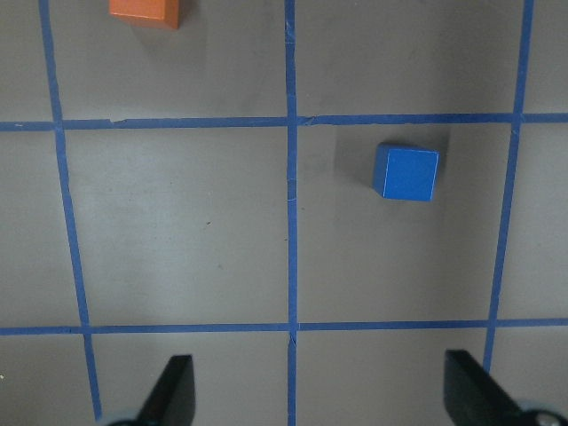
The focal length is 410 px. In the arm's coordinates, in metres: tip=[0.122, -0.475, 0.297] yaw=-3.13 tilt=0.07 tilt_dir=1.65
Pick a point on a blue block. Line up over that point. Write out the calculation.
Blue block: pixel (405, 169)
Spot straight below the gripper: (295, 216)
Error right in the picture ≈ 0.105 m
Error up in the picture ≈ 0.054 m
Picture right, in the arm's axes = (cos(yaw), sin(yaw)) = (cos(-3.13), sin(-3.13)) = (-1.000, -0.012)
Picture up, in the arm's axes = (-sin(yaw), cos(yaw)) = (0.012, -1.000)
Move = error right · picture right + error up · picture up = 0.105 · (-1.000, -0.012) + 0.054 · (0.012, -1.000) = (-0.104, -0.055) m
Goal = tip + move = (0.122, -0.475) + (-0.104, -0.055) = (0.018, -0.530) m
Length of the move = √((-0.104)² + (-0.055)²) = 0.118 m
Lined up to begin with (within 0.02 m)? 0.118 ≥ 0.02, so no
